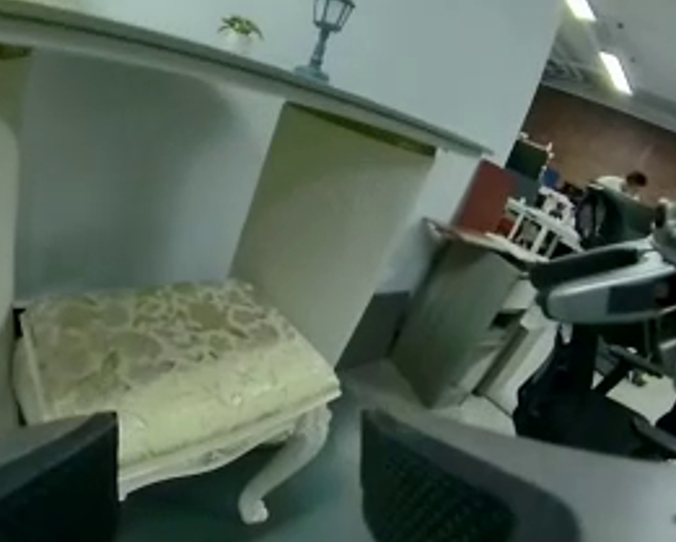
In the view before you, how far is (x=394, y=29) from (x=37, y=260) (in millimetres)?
1168

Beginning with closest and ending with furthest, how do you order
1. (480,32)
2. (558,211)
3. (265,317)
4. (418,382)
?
1. (265,317)
2. (480,32)
3. (418,382)
4. (558,211)

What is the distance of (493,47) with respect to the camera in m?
1.408

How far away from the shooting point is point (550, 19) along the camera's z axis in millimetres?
1593

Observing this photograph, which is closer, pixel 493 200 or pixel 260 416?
pixel 260 416

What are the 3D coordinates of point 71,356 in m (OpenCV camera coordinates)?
(-0.289, 0.104, 0.368)

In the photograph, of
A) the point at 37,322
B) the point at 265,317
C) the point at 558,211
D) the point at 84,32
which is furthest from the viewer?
the point at 558,211

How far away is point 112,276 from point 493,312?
141.3 cm

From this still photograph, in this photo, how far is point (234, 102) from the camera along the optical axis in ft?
2.825

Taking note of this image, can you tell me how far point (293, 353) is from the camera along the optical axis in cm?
54.0

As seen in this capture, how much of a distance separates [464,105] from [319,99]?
1.299m

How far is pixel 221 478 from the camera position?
2.575 ft

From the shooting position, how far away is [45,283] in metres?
0.776

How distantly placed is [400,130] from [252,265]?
364 mm

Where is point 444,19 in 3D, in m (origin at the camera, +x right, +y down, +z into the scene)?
(0.386, -0.818, 1.158)

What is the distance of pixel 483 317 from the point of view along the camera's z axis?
165.0 cm

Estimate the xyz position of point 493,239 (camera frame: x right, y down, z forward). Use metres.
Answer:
(0.692, -0.128, 1.736)

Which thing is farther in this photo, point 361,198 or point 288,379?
point 361,198

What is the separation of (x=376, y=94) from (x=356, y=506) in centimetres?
112.5

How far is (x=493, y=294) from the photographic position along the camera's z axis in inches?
63.82

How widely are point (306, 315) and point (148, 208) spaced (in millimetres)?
483

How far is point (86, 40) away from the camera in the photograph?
18.4 centimetres

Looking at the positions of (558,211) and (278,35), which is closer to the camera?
(278,35)
